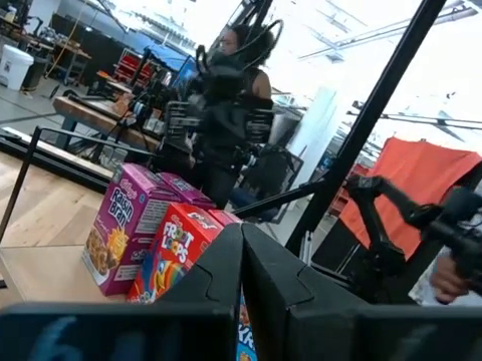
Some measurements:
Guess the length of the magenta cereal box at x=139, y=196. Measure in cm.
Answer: 13.6 cm.
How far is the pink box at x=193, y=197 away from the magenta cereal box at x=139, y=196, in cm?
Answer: 6.7 cm.
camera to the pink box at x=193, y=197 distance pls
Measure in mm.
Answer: 367 mm.
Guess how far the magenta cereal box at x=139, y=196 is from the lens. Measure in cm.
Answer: 32.4 cm.
